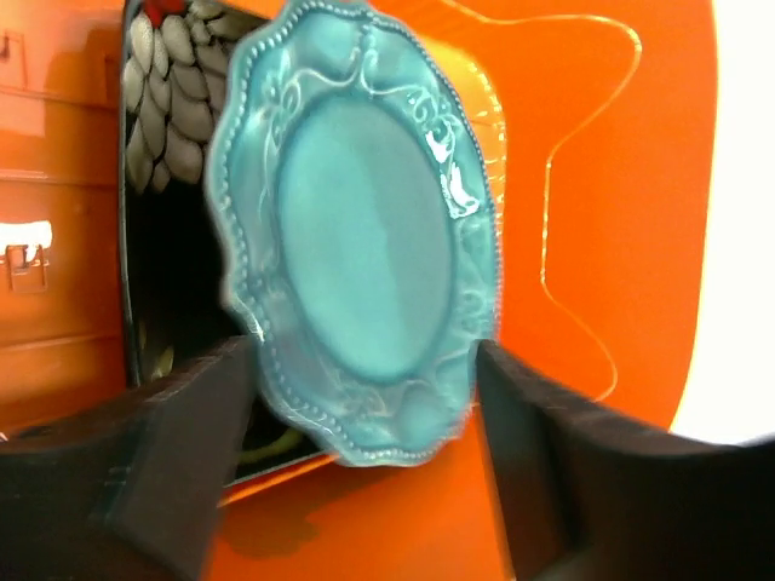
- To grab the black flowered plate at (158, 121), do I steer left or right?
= left
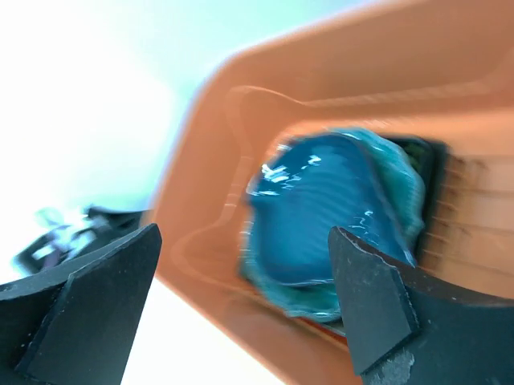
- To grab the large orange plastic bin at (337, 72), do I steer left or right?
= right
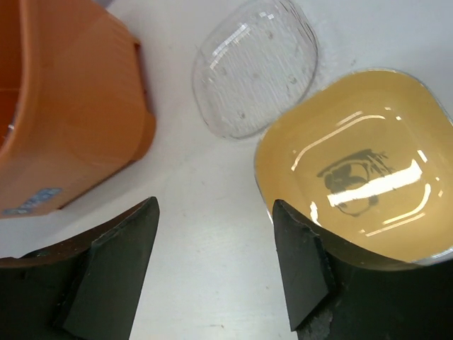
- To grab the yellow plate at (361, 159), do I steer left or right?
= right
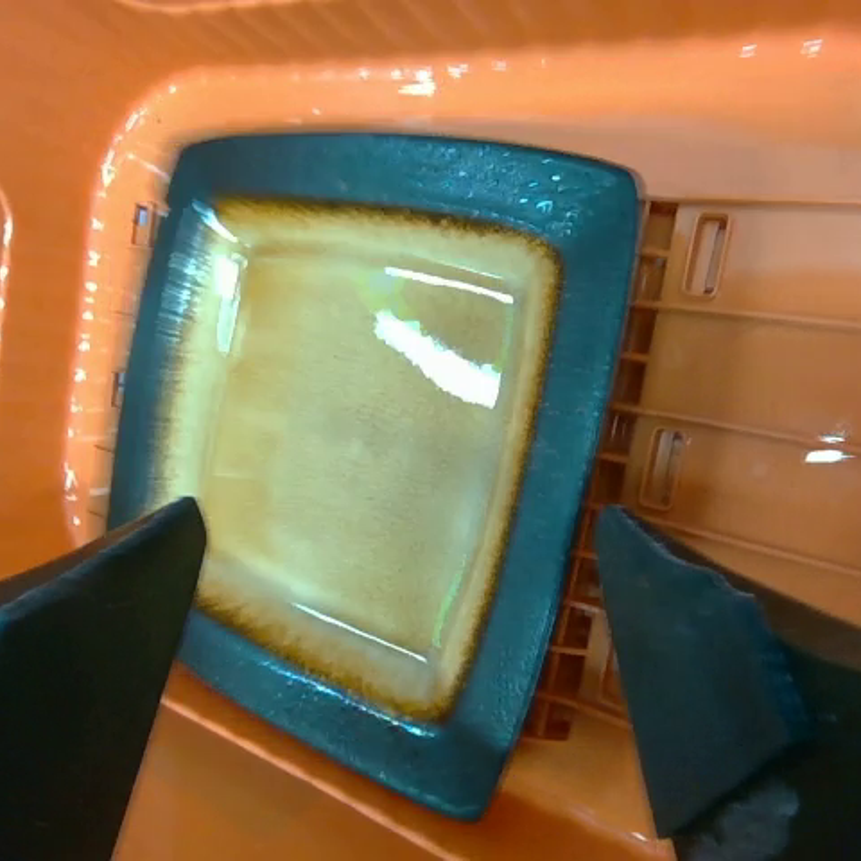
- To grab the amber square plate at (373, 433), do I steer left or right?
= left
